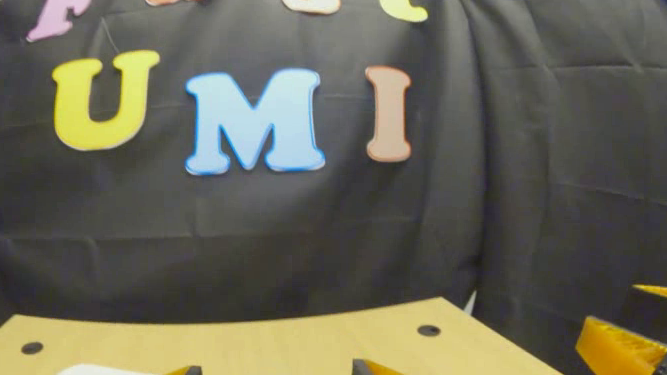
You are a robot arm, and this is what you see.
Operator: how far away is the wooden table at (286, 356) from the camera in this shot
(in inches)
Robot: It's roughly 21.5in from the lens.
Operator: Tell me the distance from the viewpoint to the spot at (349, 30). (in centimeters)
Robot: Around 94.8cm.
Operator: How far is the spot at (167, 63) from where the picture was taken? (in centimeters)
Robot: Its depth is about 79.6cm.
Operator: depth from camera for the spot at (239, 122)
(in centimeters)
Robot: 86.6cm or so.
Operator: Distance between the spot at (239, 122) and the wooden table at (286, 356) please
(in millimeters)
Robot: About 704mm, straight-line.
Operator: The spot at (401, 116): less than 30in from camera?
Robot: No
